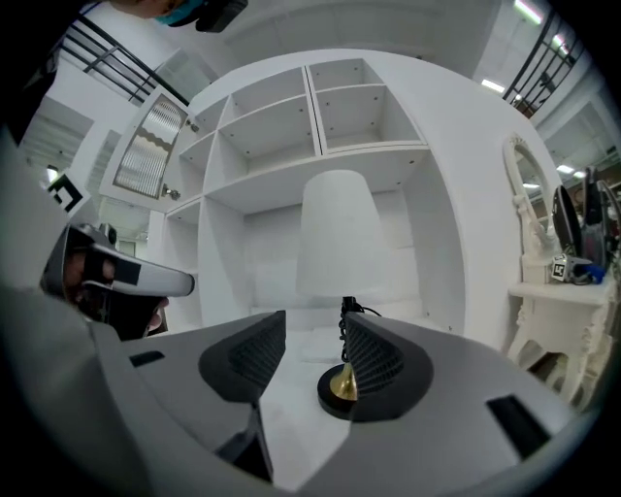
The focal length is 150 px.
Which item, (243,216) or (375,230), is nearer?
(375,230)

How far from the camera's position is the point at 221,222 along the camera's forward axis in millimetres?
518

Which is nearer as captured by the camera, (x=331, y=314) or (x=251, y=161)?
(x=331, y=314)

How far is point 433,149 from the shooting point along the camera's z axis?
0.289m

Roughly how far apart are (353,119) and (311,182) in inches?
22.63

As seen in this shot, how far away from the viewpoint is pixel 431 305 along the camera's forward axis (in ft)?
1.307

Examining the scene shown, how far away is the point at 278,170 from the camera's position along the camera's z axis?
38.5cm

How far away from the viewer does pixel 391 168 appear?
397 mm

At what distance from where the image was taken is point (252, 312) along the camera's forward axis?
0.616 m

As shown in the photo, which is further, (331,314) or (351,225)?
(331,314)

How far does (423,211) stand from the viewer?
409mm

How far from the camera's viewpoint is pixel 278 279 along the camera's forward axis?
0.632 metres

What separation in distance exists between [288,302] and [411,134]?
2.515 feet

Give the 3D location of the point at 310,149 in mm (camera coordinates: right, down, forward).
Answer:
(-9, -464, 644)

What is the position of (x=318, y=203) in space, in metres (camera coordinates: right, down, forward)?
(0.010, -0.060, 0.208)

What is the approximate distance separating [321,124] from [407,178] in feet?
1.129

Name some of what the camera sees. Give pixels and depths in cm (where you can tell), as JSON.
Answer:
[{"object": "mirror", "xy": [542, 281]}, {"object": "white shade", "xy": [335, 232], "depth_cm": 18.8}]

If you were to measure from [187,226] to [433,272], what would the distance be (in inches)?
41.34
